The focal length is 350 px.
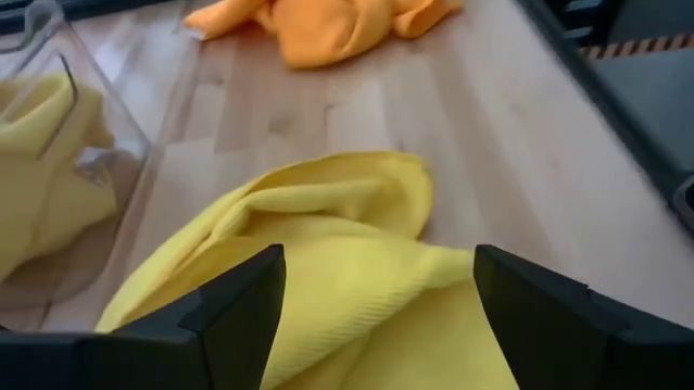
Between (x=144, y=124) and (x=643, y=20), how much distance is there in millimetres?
2158

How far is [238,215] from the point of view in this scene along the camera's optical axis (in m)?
0.18

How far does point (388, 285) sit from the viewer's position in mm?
147

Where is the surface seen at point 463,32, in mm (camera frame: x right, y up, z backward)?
(104, 146, -315)

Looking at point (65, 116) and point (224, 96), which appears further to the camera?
point (224, 96)

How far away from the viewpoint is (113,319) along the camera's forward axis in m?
0.16

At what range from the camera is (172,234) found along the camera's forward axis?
23.2 centimetres

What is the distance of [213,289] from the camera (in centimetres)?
7.4

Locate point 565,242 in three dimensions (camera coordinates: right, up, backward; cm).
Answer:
(11.6, -2.6, -18.5)

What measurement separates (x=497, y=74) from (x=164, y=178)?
268mm

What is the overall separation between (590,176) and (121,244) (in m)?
0.30

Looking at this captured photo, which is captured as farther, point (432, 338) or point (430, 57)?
point (430, 57)

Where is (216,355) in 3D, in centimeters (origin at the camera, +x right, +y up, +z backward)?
(-2.4, -2.9, -6.3)

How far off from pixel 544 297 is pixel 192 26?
41.1 centimetres

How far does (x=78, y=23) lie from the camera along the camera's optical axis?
1.533 feet

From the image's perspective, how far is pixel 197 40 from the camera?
385 millimetres

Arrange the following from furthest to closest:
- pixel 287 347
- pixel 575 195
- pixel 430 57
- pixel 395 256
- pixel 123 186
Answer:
pixel 430 57 > pixel 123 186 > pixel 575 195 > pixel 395 256 > pixel 287 347

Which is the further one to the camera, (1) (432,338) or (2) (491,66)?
(2) (491,66)

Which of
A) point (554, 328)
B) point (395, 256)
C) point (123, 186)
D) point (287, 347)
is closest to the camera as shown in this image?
point (554, 328)

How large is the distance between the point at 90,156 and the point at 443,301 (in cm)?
24.0

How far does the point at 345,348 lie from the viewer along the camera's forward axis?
0.15m

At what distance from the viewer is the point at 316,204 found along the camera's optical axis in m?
0.19

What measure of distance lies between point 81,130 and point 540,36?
34.9cm
